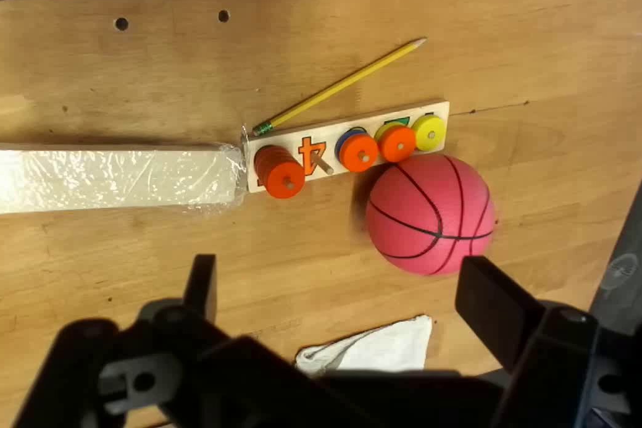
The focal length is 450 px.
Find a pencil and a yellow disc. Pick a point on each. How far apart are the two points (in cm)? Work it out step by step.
Pencil: at (344, 85), depth ≈ 41.5 cm
Yellow disc: at (429, 131), depth ≈ 45.0 cm
Offset across the image ≈ 9.9 cm
Depth offset = 45.0 − 41.5 = 3.5 cm
Total distance = √(offset across the image² + depth offset²) = √(9.9² + 3.5²) = 10.5 cm
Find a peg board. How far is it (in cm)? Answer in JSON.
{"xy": [332, 130], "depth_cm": 42.6}
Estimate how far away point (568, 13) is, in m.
0.455
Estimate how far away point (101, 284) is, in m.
0.449
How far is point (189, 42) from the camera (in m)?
0.365
